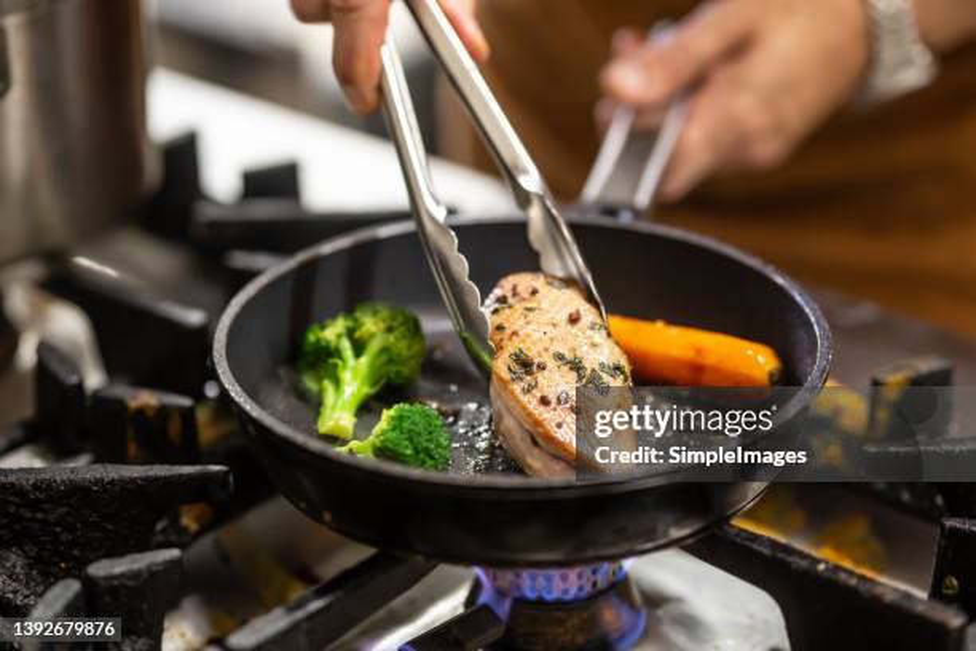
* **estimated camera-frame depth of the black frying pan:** 73.6 cm
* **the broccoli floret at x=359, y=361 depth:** 69.1 cm
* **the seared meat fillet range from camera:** 64.9 cm
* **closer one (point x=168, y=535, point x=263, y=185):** Point x=168, y=535
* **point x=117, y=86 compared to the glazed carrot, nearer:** The glazed carrot
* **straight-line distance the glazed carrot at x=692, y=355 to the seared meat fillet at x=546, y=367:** 8.5 cm
